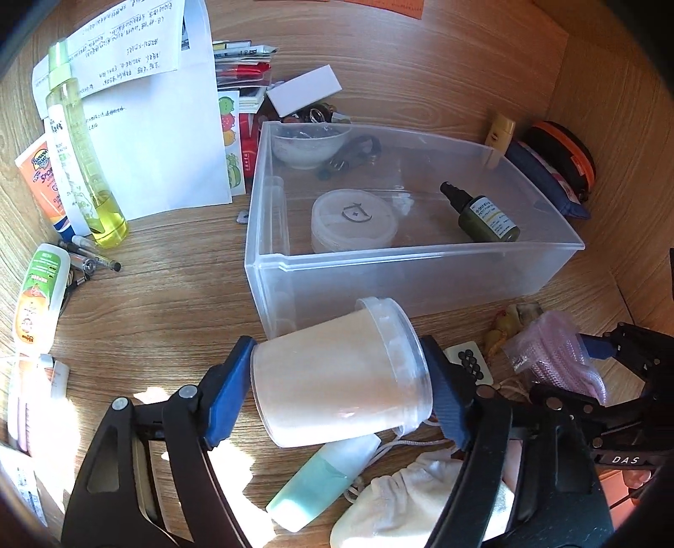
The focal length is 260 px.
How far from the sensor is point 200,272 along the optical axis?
0.595 ft

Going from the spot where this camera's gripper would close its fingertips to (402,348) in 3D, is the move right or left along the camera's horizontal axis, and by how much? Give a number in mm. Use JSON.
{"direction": "right", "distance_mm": 25}

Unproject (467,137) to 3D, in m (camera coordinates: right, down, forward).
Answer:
(0.224, -0.233, 0.360)

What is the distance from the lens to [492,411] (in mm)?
60

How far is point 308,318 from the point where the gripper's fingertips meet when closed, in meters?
0.023

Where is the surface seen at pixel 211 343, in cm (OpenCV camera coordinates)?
(-8.1, 4.5, 14.9)

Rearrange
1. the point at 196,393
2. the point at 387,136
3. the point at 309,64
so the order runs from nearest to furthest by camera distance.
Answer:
the point at 196,393
the point at 387,136
the point at 309,64

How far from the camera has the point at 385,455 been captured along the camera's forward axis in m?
0.117

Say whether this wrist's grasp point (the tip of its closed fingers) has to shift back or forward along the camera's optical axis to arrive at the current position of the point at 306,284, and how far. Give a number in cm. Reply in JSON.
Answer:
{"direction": "back", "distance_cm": 1.9}

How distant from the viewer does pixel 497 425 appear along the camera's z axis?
0.054m

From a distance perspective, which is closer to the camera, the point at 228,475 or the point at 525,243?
the point at 228,475

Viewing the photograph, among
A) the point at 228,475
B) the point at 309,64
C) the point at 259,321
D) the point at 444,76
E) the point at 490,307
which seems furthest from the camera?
the point at 444,76

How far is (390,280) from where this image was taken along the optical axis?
0.124 metres

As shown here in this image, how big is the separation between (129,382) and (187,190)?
0.179 m

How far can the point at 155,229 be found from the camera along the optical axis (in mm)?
206

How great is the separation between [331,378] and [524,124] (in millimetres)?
544

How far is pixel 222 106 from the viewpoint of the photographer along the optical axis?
0.178 meters

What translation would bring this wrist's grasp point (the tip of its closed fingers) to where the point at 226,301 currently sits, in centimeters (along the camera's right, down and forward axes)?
(-7.7, -1.5, 3.9)

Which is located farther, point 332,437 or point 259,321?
point 259,321

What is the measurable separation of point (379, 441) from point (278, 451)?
0.180 ft

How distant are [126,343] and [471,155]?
36.9 cm

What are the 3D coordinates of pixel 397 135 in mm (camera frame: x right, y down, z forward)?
(56, -130, 215)

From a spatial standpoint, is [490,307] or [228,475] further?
[490,307]

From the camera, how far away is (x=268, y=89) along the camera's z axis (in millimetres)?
212

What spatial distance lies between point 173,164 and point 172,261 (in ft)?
0.298

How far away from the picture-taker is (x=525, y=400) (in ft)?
0.444

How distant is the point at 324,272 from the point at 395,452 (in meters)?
0.109
